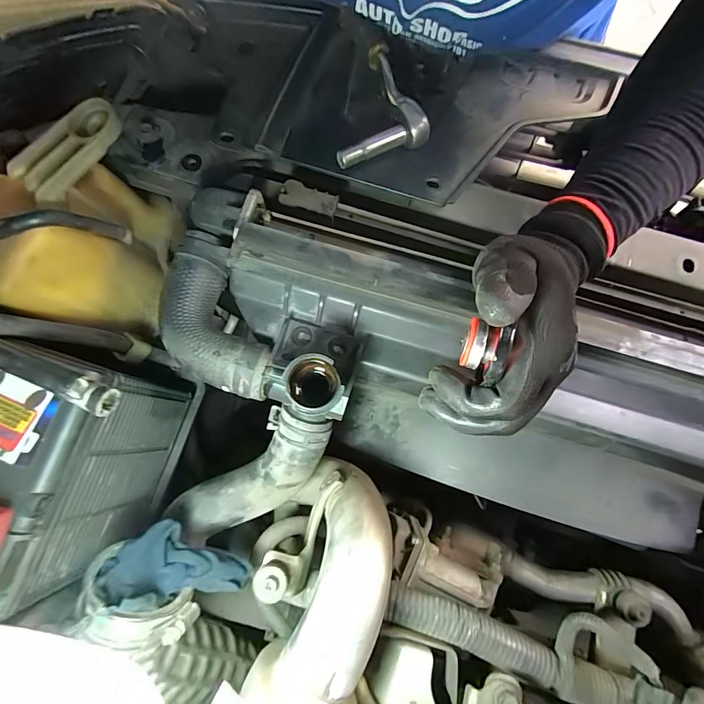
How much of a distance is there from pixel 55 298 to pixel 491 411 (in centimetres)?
32.4

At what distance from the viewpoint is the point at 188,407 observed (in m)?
0.42

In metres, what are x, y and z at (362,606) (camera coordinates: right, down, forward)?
(0.007, 0.159, 0.245)

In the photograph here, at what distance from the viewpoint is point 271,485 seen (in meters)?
0.31

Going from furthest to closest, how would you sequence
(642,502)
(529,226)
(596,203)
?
(642,502) → (529,226) → (596,203)

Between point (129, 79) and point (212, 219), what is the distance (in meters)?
0.20

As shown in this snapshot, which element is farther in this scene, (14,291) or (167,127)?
(167,127)

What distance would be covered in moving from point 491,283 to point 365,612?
0.693 ft

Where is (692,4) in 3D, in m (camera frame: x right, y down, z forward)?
(0.233, -0.238, 0.267)

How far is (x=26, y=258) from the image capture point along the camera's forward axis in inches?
10.85

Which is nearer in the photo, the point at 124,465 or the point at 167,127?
the point at 124,465

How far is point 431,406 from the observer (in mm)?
248

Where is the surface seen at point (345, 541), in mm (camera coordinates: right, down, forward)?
(-4, 129, 265)

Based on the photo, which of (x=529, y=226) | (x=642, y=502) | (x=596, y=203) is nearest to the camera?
(x=596, y=203)

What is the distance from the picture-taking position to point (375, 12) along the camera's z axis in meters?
0.33

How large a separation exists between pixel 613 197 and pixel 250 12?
1.277 feet

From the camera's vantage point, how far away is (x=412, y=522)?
340mm

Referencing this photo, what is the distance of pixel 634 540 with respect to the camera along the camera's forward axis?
34.5 centimetres

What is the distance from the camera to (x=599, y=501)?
33.7cm

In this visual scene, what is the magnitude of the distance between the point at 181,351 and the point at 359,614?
223mm

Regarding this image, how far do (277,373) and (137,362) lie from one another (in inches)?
6.22

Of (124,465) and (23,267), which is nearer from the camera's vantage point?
(23,267)

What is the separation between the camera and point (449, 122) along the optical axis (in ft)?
1.23
